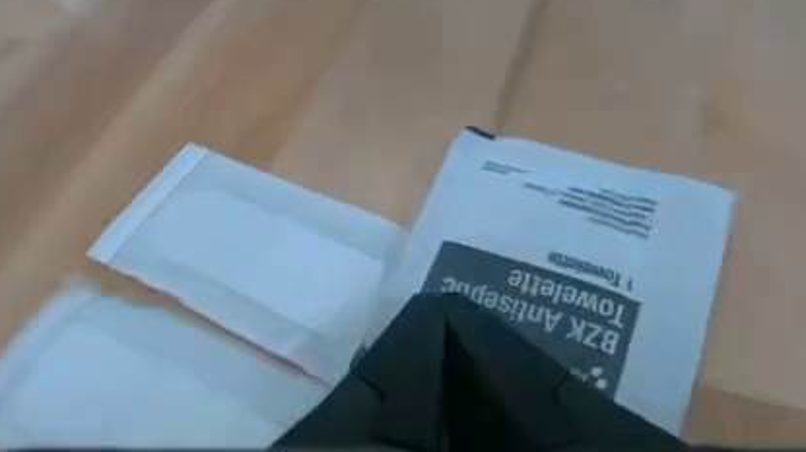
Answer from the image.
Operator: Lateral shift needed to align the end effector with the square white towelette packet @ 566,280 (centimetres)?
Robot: 2.2 cm right, approximately.
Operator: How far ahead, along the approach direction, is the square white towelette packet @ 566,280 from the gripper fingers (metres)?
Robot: Around 0.005 m forward.
